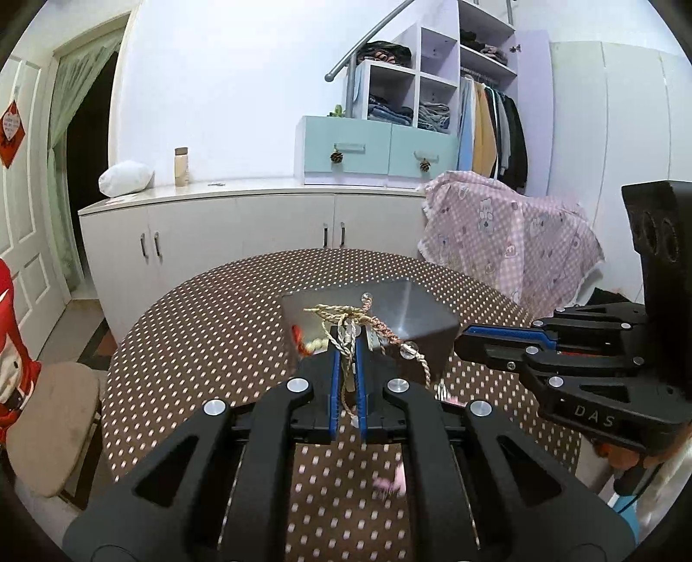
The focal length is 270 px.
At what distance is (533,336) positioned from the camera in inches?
4.63

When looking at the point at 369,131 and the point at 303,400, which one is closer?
the point at 303,400

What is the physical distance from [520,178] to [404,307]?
1.414 meters

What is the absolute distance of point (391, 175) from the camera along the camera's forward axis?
1122 mm

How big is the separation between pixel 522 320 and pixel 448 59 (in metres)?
1.397

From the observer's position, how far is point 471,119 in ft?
3.403

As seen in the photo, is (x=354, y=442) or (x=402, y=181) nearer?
(x=354, y=442)

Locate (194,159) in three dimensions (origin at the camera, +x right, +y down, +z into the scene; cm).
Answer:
(-80.1, -56.4, 114.8)

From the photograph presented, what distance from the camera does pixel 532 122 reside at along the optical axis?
1070 millimetres

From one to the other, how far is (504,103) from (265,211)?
134.5 cm

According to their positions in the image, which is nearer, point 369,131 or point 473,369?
point 473,369

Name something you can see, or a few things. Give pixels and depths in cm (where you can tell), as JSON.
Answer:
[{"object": "braided cord bracelet", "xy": [342, 314]}, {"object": "dark open box", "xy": [415, 320], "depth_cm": 21.4}]

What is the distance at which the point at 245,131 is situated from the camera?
3.838 ft

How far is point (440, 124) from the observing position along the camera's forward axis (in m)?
1.136

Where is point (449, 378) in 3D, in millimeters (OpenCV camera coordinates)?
(100, 109, 233)

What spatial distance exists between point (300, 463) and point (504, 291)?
2.657ft

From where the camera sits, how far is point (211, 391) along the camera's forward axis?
19.7cm

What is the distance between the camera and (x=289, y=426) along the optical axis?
63 millimetres
